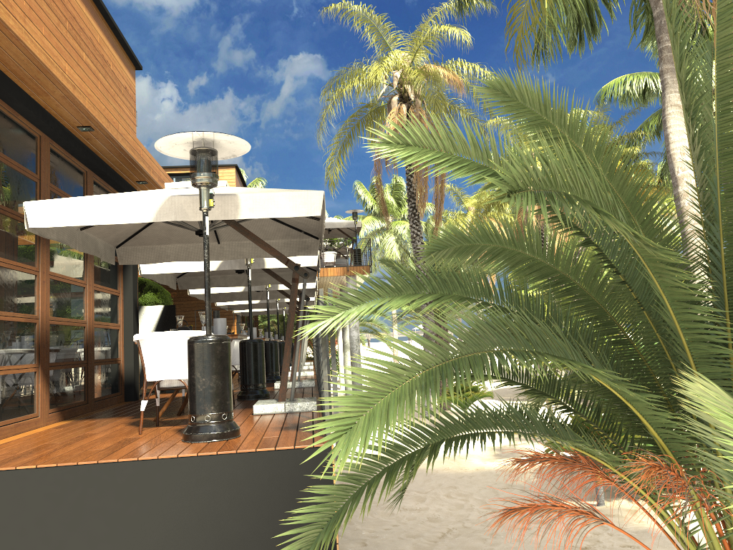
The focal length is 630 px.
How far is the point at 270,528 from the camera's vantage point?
12.6 ft

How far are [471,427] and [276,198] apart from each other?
2592 millimetres

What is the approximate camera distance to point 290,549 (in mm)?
3245

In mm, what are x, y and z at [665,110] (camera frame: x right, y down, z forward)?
(5061, -2577, 10748)

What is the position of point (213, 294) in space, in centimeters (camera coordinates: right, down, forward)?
(-339, 71, 1407)

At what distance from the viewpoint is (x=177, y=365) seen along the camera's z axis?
5.05 metres

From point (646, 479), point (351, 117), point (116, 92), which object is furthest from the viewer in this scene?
point (351, 117)

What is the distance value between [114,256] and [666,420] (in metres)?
6.10

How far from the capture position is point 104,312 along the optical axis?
26.0ft

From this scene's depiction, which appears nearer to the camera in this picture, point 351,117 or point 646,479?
point 646,479

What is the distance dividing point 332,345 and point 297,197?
1489 mm

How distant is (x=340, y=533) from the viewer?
8.20 meters

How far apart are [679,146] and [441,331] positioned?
9185mm

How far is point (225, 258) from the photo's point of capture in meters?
7.49

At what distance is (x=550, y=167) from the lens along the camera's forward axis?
2.48 m

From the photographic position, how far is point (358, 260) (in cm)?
2322

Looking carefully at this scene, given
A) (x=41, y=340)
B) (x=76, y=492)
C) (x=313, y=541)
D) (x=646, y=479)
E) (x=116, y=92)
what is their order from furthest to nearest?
(x=116, y=92), (x=41, y=340), (x=76, y=492), (x=646, y=479), (x=313, y=541)

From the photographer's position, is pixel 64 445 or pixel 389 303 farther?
pixel 64 445

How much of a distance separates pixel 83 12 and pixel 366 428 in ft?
21.8

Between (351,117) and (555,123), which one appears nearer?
(555,123)

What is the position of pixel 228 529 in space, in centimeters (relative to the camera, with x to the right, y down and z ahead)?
(-83, 161, 383)

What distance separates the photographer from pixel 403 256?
2110 inches

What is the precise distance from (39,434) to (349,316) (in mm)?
3125
